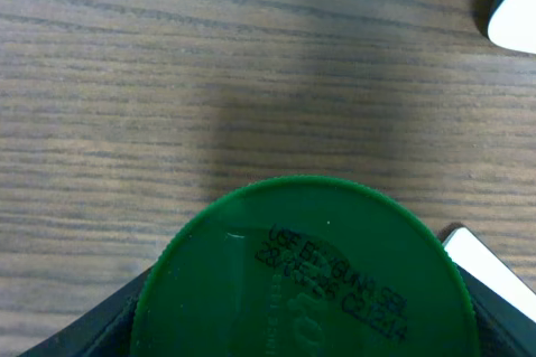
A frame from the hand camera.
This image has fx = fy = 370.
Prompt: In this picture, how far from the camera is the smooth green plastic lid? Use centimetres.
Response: The depth is 7.1 centimetres.

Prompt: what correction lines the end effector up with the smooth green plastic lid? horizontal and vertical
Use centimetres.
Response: Move 0.2 centimetres right and 2.1 centimetres up.

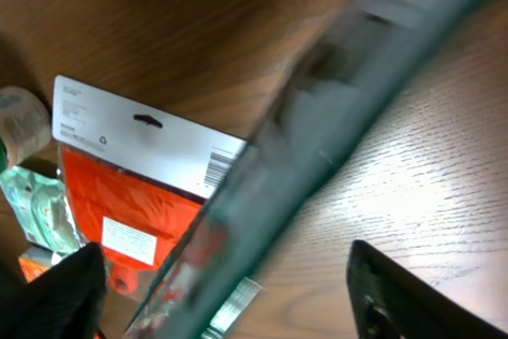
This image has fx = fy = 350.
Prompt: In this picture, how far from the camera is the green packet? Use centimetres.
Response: The depth is 37.0 centimetres.

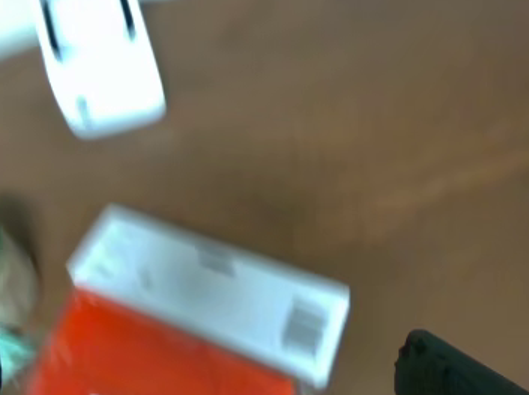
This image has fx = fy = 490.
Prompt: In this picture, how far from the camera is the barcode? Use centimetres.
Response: The depth is 33.4 centimetres.

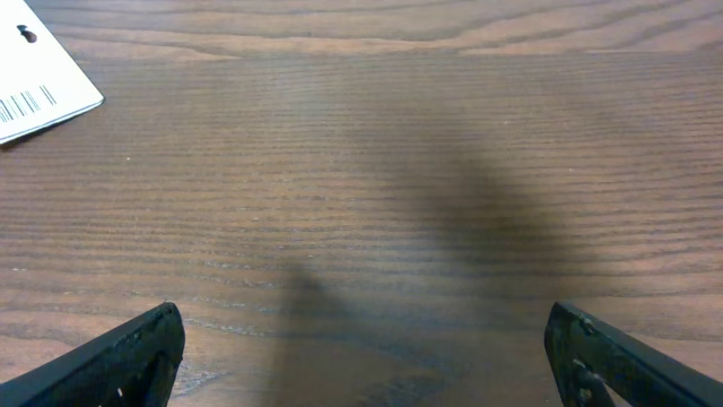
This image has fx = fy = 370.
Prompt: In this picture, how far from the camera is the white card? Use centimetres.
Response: The depth is 21.8 centimetres.

